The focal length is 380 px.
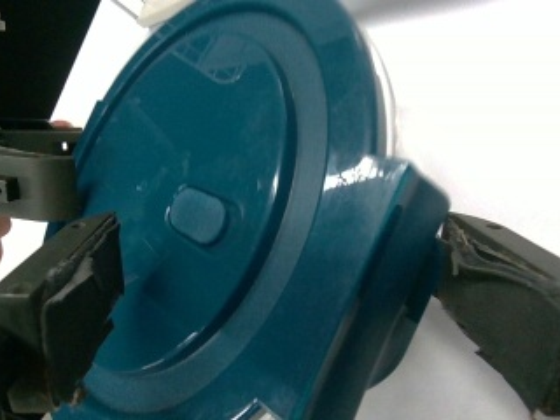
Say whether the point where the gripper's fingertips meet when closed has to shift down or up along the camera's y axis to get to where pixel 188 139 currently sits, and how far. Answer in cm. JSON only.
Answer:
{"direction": "up", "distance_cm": 2.9}

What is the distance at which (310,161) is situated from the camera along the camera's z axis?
7.4 cm

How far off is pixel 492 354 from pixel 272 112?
6.4 cm

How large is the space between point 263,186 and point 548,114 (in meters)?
0.10

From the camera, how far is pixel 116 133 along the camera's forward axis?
136 millimetres

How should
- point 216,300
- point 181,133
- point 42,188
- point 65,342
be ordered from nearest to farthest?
point 65,342, point 216,300, point 181,133, point 42,188

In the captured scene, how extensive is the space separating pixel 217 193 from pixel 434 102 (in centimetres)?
9.7

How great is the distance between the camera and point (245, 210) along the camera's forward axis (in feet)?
0.28

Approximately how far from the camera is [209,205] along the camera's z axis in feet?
0.28

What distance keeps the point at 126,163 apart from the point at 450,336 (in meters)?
0.11

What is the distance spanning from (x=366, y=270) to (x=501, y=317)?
27 mm

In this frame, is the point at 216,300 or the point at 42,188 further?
the point at 42,188

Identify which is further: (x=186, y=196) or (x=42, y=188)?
(x=42, y=188)

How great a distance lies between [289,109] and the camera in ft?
0.26

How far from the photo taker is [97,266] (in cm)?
7.6

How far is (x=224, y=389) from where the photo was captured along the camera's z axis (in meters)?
0.08

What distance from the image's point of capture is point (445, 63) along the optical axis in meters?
0.15

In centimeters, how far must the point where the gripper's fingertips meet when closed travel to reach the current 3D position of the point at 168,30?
8.0

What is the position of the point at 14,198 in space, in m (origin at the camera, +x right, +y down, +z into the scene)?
(-0.102, -0.004, 0.137)

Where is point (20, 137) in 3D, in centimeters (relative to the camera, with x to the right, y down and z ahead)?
(-13.6, -3.8, 18.6)

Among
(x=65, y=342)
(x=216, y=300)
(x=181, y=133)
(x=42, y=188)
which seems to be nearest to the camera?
(x=65, y=342)

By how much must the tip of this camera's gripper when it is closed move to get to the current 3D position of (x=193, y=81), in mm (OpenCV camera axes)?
(-25, -49, 4)

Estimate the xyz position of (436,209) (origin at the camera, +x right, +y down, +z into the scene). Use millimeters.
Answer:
(29, 0, 74)

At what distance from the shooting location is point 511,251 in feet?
0.23

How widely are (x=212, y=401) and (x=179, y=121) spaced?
78 mm

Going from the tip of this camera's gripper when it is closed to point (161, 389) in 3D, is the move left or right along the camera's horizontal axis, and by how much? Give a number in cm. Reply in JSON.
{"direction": "left", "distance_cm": 2.6}
